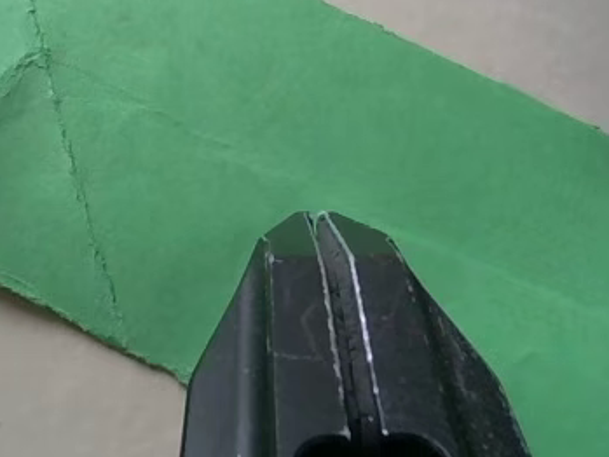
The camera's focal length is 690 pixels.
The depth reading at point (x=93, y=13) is 10.8 centimetres.
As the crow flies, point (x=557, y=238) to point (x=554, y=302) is 1.2 centimetres.
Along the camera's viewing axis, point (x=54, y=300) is 8.9 centimetres out.
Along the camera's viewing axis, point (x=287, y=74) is 11.3 centimetres out.
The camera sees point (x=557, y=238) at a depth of 11.1 centimetres.
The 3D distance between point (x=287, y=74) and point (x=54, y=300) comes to 5.2 centimetres.
